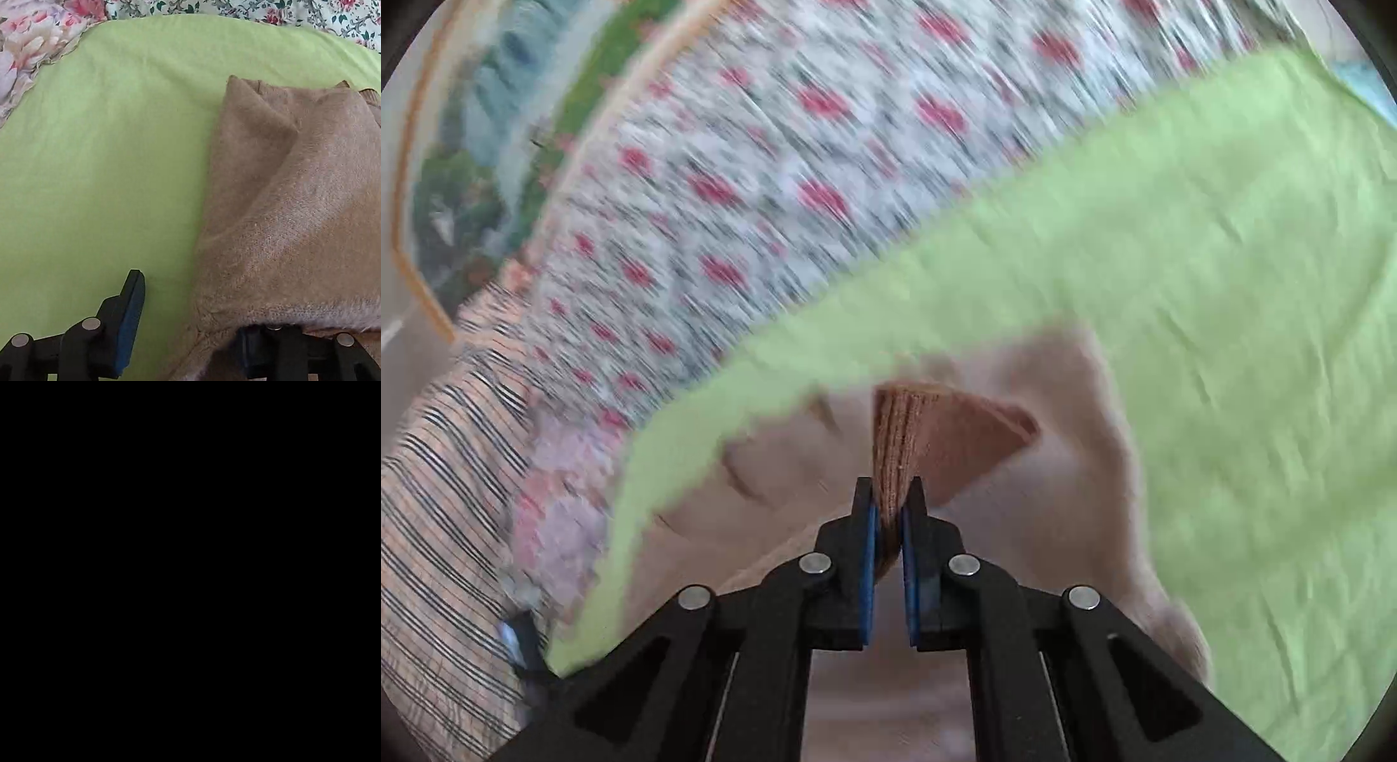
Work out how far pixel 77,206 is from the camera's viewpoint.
About 0.160 m.
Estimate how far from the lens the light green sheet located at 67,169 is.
About 0.180 m.
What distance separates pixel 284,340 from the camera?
About 0.063 m.
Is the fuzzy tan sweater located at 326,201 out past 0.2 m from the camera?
No.
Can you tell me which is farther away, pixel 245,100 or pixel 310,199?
Pixel 245,100.
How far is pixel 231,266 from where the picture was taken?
About 0.093 m.
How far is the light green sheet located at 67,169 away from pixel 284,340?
About 0.186 m.
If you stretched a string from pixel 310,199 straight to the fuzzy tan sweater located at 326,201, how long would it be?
About 0.009 m.
